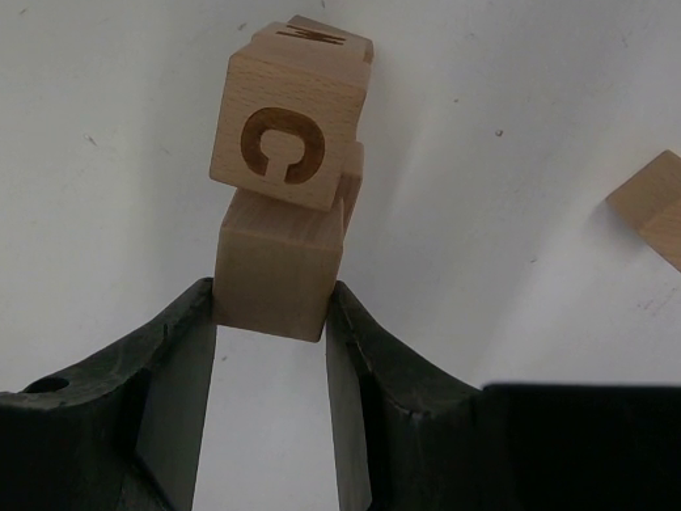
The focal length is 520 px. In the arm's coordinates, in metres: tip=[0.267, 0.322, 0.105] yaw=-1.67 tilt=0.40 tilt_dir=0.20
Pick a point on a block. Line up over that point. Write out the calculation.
Block: pixel (280, 249)
Spot straight below the gripper: (271, 290)
Gap right in the image ≈ 0.006 m
Gap up in the image ≈ 0.025 m
Image right, in the arm's axes = (cos(yaw), sin(yaw)) = (cos(-1.67), sin(-1.67)) = (-0.099, -0.995)
Image up, in the arm's axes = (-sin(yaw), cos(yaw)) = (0.995, -0.099)
Move = gap right × image right + gap up × image up = 0.006 × (-0.099, -0.995) + 0.025 × (0.995, -0.099) = (0.024, -0.008) m
Goal = tip + move = (0.267, 0.322) + (0.024, -0.008) = (0.291, 0.314) m
Length of the move = √(0.024² + (-0.008)²) = 0.025 m
Lined up already (within 0.02 m)? 0.025 ≥ 0.02, so no
